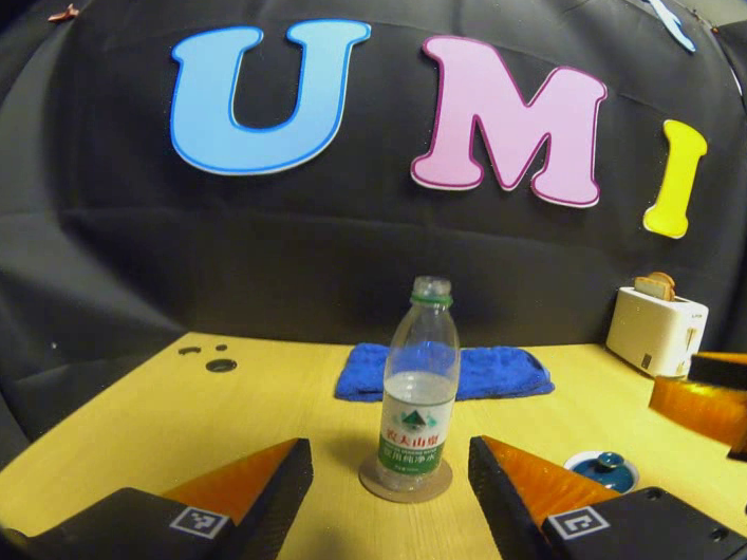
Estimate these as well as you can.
In reality, the bottle at (422, 357) is 57mm wide.
Between the round coaster at (441, 479) and the blue towel at (502, 373), the distance is 268mm.
Between the round coaster at (441, 479) and the blue towel at (502, 373), the greater distance from the camera belongs to the blue towel.
